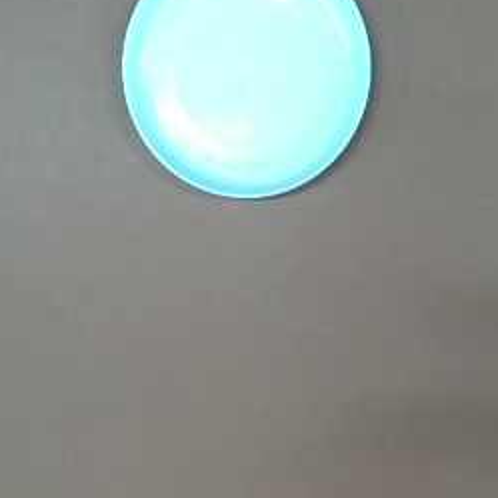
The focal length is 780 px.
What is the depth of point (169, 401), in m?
0.647
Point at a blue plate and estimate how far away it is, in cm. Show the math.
Pixel: (249, 45)
Opposite edges: (123, 67), (371, 67)
Size in pixels = 371 − 123 = 248 px
True size ≈ 18.5 cm
Distance = focal length × true size / size in pixels = 780 × 18.5 / 248 = 58.2 cm
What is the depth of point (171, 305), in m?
0.630
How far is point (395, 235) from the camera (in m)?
0.612
